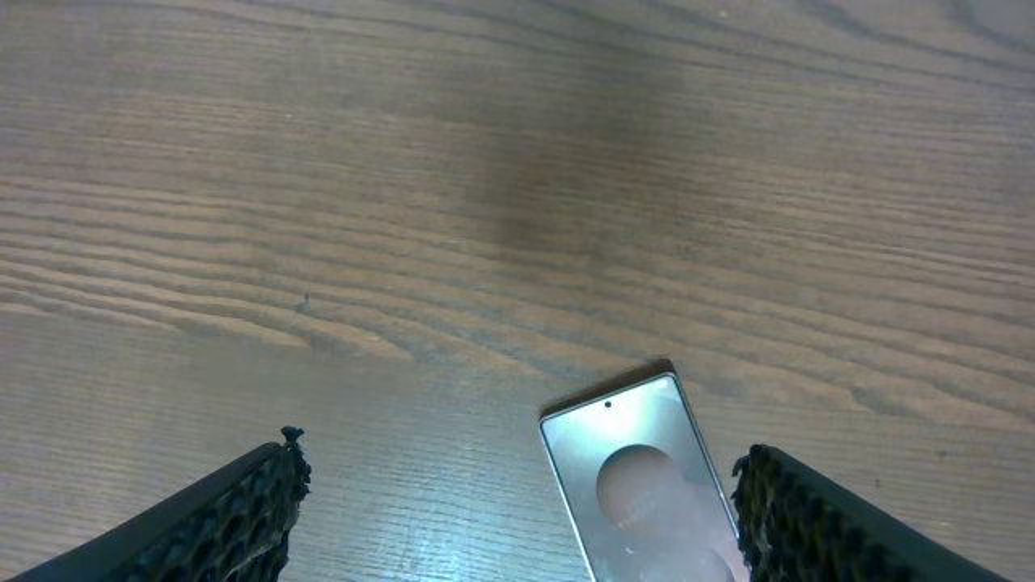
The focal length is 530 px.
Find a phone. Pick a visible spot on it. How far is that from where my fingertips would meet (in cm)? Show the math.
Where the fingertips would meet: at (516, 477), depth ≈ 9.5 cm
Phone: at (634, 471), depth ≈ 27.2 cm
Forward = object depth - fingertip depth = 27.2 - 9.5 = 17.7 cm
Right of the fingertips ≈ 6.0 cm
Down from the fingertips ≈ 6.0 cm
Total distance = √(forward² + right² + down²) = √(17.7² + 6.0² + 6.0²) = 19.6 cm
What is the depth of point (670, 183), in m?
0.30
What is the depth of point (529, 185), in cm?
30.5
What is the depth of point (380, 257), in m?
0.30
